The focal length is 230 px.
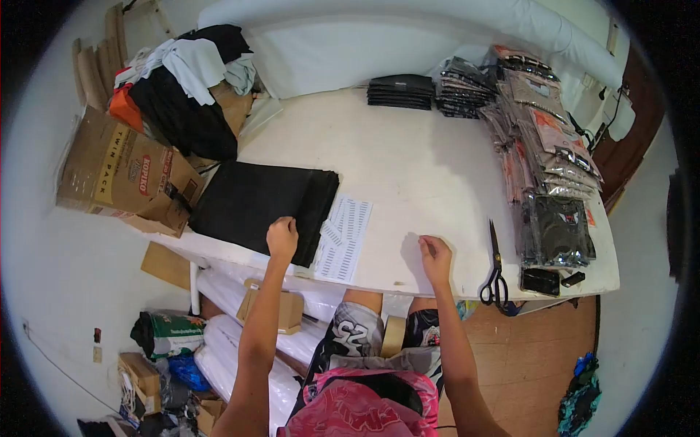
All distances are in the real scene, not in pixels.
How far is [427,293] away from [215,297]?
4.422ft

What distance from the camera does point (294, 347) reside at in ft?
3.613

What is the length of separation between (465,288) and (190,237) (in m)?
0.878

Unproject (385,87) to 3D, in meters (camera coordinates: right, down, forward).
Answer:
(0.185, -0.592, 0.807)

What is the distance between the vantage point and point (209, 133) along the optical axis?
690mm

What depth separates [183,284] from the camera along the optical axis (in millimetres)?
1320

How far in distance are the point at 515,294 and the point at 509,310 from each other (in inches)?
35.10

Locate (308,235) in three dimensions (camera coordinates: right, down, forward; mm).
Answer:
(-88, 25, 585)

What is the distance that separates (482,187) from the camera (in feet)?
1.988

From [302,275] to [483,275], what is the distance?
1.556ft

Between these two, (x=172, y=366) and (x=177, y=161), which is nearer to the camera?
(x=177, y=161)

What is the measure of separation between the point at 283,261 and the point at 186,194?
1.739ft

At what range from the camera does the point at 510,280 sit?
455mm

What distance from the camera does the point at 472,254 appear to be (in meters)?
0.520

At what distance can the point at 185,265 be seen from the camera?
4.365ft

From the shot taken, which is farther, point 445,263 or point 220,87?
point 220,87

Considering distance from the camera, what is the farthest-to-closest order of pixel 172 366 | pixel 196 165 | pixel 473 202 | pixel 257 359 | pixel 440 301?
pixel 172 366 → pixel 196 165 → pixel 473 202 → pixel 440 301 → pixel 257 359

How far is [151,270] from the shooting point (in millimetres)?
1042

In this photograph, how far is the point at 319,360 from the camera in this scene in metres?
0.535

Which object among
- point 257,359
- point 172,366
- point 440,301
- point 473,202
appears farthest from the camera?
point 172,366

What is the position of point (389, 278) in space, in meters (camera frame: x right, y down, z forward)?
(0.116, 0.129, 0.530)

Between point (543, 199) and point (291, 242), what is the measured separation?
648 mm

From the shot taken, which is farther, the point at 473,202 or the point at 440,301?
the point at 473,202
